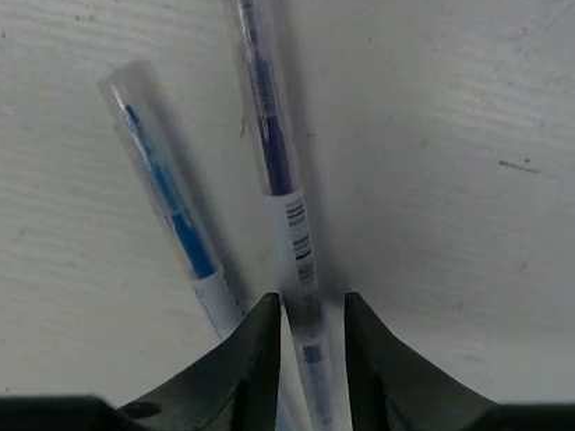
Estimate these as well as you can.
Do you think the surface at (338, 255) or the surface at (567, 151) is closer to the camera?
The surface at (567, 151) is nearer the lens.
Do you think the surface at (20, 218) or the surface at (568, 151) is closer to the camera?
The surface at (568, 151) is nearer the lens.
Next, the distance between the surface at (229, 112) and the surface at (567, 151).
About 3.0 inches.
how far between the surface at (568, 151) and the surface at (338, 255)
Roughly 2.4 inches.
how far away is the surface at (479, 170) from the surface at (20, 218)
4.7 inches or so.
How much distance separates the camera from the surface at (479, 170)?
Maybe 5.0 inches.
